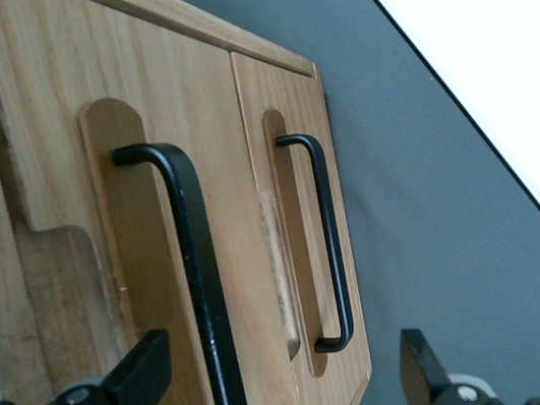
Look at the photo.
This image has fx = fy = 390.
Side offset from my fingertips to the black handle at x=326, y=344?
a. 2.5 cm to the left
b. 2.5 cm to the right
b
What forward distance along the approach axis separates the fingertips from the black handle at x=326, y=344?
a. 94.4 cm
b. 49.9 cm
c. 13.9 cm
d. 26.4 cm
c
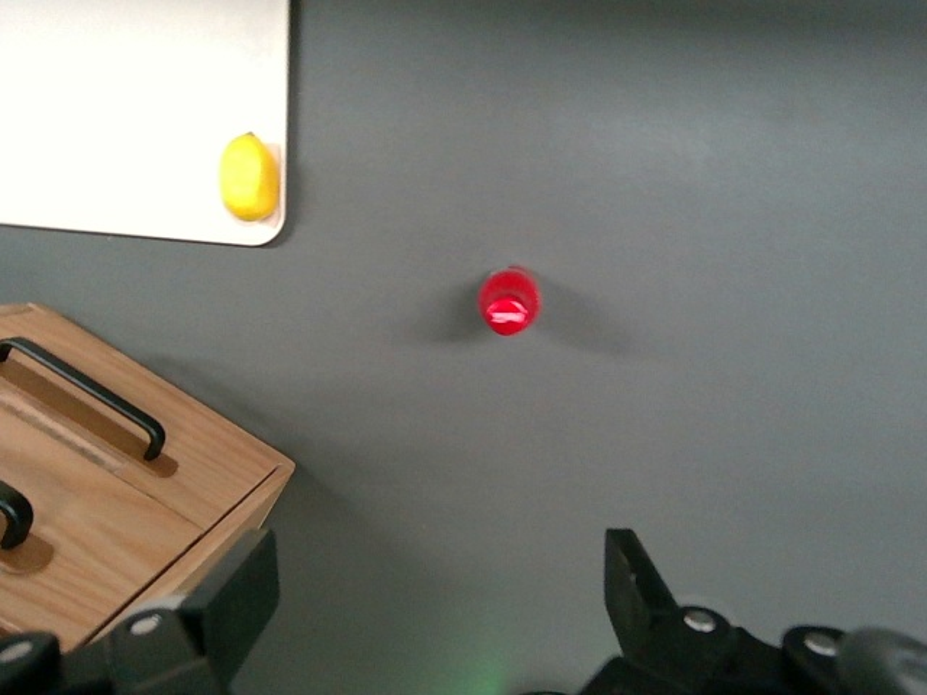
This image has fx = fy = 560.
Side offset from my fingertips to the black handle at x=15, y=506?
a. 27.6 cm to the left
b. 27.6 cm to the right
a
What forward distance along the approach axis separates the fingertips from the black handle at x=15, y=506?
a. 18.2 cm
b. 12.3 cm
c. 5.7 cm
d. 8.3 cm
a
